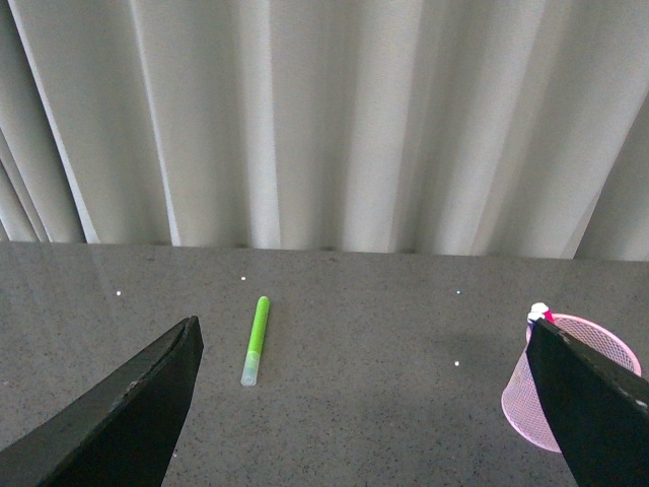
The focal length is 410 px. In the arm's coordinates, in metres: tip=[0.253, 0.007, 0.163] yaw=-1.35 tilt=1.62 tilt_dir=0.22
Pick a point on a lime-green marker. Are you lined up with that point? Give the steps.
Lime-green marker: pixel (256, 340)
Spot straight below the gripper: below the picture
Error right in the picture ~ -0.082 m
Error up in the picture ~ 0.291 m
Picture right, in the arm's axes = (cos(yaw), sin(yaw)) = (cos(-1.35), sin(-1.35)) = (0.219, -0.976)
Picture up, in the arm's axes = (-sin(yaw), cos(yaw)) = (0.976, 0.219)
Move = error right * picture right + error up * picture up = -0.082 * (0.219, -0.976) + 0.291 * (0.976, 0.219) = (0.266, 0.144) m
Goal = tip + move = (0.253, 0.007) + (0.266, 0.144) = (0.519, 0.151) m
Distance to move = sqrt(0.266**2 + 0.144**2) = 0.302 m
Lined up (within 0.02 m)? 0.302 >= 0.02, so no
